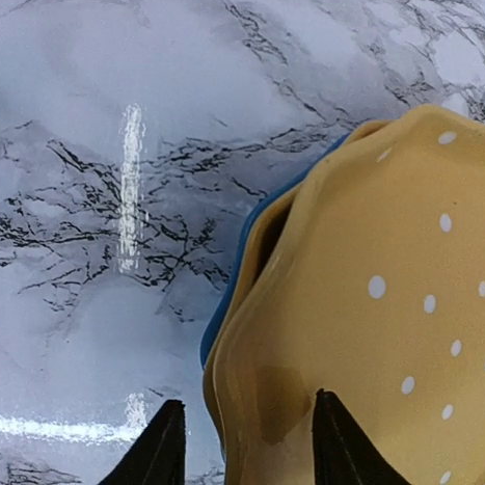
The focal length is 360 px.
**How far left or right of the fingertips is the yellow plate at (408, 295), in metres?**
Right: 0.055 metres

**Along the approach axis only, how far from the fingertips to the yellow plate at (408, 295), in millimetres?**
~28 millimetres

